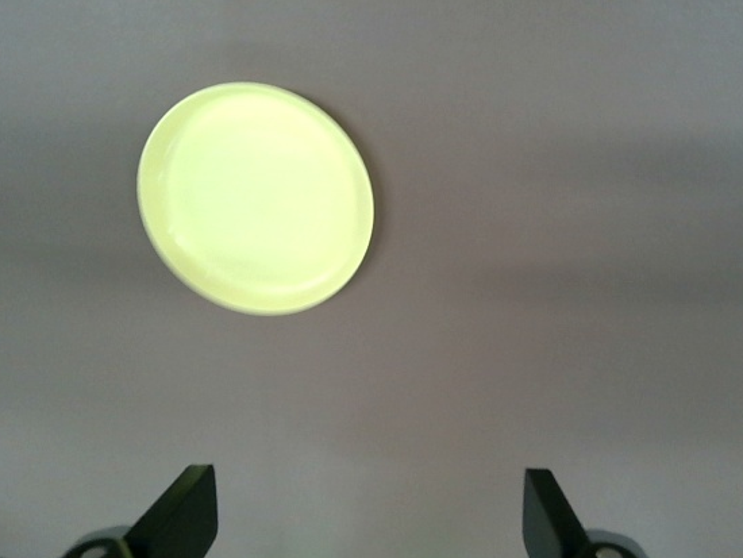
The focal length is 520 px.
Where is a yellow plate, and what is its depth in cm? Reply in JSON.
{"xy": [254, 195], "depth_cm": 42.5}
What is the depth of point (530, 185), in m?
0.42
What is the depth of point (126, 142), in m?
0.41
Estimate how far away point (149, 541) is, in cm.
11.3
